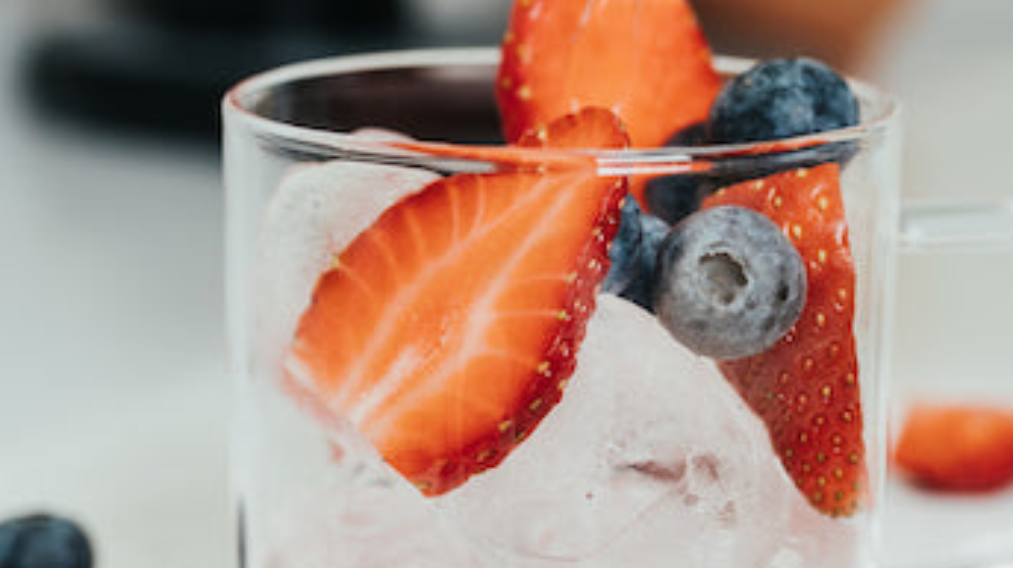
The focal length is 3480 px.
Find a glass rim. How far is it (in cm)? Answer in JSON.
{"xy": [522, 154], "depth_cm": 36.3}
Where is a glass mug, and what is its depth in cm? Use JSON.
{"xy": [596, 519], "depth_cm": 37.4}
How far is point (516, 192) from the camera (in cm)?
36.3
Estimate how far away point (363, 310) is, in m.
0.37
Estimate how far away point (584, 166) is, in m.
0.36
